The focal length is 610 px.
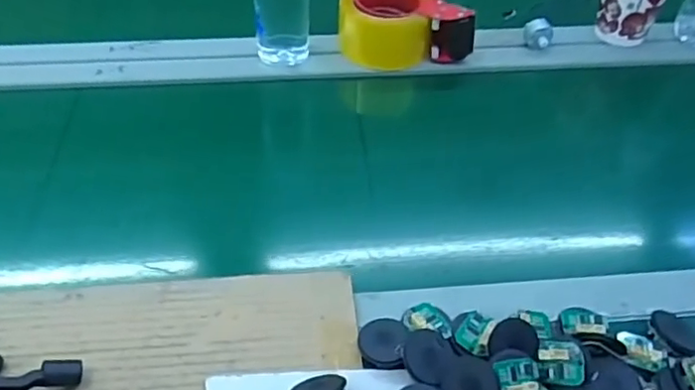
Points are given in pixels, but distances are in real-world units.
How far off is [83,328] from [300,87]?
39.9 centimetres

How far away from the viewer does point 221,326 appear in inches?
17.60

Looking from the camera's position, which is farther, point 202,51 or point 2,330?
point 202,51

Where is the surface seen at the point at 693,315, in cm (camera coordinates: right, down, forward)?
(26.6, 9.2, 47.6)

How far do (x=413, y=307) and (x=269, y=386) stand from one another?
12.1 cm

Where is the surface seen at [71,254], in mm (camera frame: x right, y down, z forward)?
(-478, 103, 1050)

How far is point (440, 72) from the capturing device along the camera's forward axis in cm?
71.6

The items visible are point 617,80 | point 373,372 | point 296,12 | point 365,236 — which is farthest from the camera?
point 365,236

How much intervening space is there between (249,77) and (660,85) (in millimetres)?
521

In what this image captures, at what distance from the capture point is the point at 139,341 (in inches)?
17.11

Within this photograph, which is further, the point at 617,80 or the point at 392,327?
the point at 617,80

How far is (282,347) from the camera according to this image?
17.23 inches

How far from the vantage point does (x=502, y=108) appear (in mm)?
826

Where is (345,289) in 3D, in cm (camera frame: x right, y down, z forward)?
(-0.2, 7.3, 47.5)

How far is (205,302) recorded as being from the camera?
0.461 metres

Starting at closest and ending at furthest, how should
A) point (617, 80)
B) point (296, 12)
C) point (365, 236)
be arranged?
point (296, 12) < point (617, 80) < point (365, 236)

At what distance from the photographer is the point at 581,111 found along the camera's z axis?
0.825 m

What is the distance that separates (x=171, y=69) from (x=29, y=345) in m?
0.373

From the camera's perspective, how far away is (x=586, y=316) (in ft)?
1.506

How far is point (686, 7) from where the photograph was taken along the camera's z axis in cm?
75.3

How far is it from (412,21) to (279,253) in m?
0.647
